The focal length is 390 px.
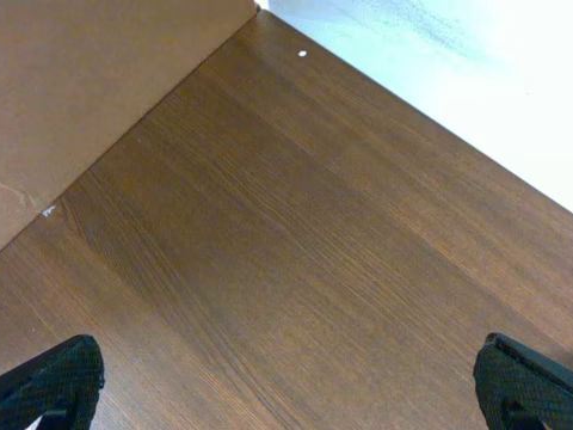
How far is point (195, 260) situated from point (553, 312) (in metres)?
0.427

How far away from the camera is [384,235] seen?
0.476 m

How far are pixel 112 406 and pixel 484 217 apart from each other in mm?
490

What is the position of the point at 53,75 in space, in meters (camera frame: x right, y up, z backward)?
(-0.245, 0.146, -0.411)

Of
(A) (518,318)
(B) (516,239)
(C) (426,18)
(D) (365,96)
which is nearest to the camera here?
(C) (426,18)

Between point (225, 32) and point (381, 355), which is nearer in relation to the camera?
point (381, 355)

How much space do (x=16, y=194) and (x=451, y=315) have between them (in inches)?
21.04

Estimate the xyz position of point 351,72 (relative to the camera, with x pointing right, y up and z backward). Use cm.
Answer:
(9.4, 20.5, -55.4)

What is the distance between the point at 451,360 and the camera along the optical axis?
16.83 inches

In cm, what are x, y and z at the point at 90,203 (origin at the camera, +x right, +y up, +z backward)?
(-25.8, 1.5, -51.4)

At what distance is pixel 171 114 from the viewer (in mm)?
549

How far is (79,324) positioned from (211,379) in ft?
0.571

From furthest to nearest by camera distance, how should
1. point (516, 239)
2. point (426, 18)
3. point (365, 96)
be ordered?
point (365, 96) > point (516, 239) > point (426, 18)

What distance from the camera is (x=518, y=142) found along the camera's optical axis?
1.475 feet

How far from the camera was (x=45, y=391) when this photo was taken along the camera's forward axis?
0.075m

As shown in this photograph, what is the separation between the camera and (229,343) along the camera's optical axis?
447 mm

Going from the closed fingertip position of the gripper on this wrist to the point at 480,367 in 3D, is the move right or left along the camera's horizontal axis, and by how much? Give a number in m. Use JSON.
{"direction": "right", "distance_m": 0.046}

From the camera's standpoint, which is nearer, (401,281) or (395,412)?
(395,412)

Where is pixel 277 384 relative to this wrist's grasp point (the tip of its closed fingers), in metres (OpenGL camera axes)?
(-0.011, -0.154, -0.335)

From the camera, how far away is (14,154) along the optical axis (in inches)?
17.14

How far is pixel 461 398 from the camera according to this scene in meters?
0.415

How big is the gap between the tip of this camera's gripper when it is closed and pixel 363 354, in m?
0.372

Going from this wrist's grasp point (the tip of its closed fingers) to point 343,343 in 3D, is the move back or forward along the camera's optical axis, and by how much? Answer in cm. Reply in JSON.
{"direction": "forward", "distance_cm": 34.5}

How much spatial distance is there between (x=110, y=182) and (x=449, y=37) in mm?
448

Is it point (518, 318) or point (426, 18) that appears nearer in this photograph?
point (426, 18)

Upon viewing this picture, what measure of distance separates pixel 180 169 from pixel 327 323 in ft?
0.903

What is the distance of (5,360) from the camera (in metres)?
0.457
